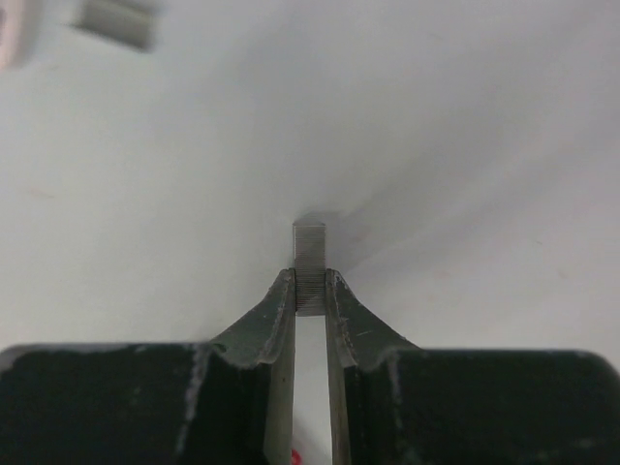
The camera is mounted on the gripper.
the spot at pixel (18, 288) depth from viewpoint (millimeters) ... 142
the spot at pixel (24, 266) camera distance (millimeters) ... 141
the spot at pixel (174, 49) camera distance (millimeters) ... 133
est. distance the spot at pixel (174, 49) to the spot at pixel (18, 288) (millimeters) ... 107
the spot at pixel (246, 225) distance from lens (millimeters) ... 145
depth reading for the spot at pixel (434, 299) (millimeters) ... 156
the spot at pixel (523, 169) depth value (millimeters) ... 150
